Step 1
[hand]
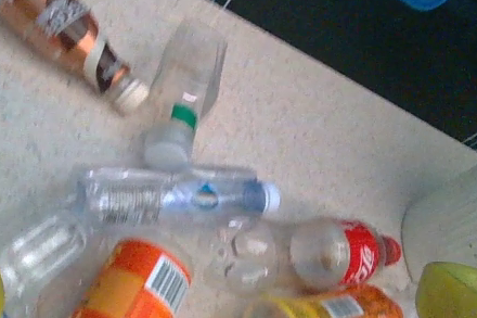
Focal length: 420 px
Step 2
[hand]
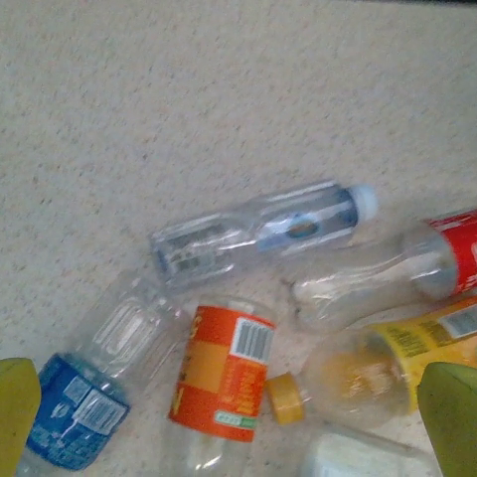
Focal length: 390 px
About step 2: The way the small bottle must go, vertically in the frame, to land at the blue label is down.
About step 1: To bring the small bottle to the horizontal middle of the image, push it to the left.
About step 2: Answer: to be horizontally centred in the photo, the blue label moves right.
